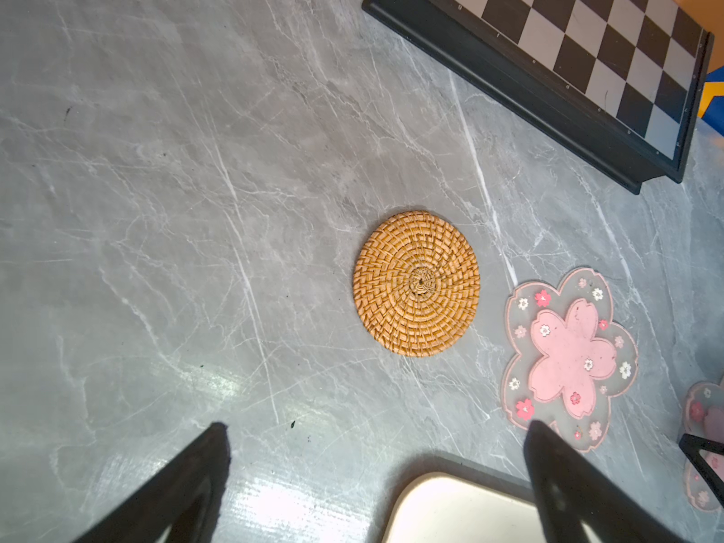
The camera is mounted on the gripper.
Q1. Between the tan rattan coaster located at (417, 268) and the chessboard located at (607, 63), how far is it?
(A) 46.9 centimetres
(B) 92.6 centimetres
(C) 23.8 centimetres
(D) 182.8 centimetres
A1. C

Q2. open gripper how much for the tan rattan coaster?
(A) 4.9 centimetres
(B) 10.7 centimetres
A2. B

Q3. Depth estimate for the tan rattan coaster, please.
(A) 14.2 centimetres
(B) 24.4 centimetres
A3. B

